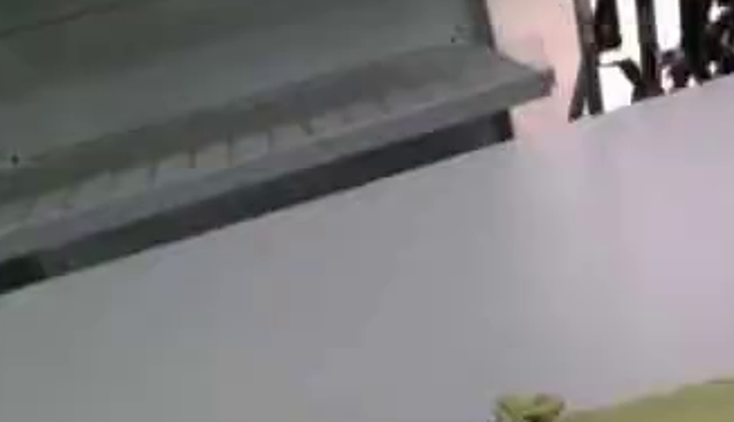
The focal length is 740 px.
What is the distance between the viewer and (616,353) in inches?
12.90

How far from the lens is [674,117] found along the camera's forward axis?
59.2cm

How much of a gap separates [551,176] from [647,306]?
0.207m

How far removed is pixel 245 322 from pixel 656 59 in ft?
3.199

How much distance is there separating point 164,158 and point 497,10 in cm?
68.0

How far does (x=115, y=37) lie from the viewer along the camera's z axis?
132.3 centimetres

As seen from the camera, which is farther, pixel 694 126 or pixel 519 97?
pixel 519 97

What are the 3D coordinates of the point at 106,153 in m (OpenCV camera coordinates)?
(-0.415, -0.090, 1.281)

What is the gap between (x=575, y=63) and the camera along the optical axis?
4.730ft

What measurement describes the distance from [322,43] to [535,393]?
1.134 m

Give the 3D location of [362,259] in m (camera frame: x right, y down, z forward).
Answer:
(-0.001, 0.033, 0.502)

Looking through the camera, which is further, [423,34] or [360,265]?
[423,34]

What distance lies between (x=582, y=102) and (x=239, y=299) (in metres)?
1.090

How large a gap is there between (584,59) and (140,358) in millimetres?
749

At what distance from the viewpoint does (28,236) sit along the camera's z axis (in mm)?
1038

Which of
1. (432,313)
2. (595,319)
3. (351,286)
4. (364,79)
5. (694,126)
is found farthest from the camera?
(364,79)

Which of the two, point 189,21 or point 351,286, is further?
point 189,21

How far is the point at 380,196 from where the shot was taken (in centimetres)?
60.2

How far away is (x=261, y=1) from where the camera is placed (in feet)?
4.399

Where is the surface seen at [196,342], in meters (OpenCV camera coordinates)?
(-0.099, 0.079, 0.453)

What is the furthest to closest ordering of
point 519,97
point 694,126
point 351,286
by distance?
1. point 519,97
2. point 694,126
3. point 351,286

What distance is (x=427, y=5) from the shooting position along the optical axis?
1384 mm

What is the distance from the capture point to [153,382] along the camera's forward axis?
0.425m
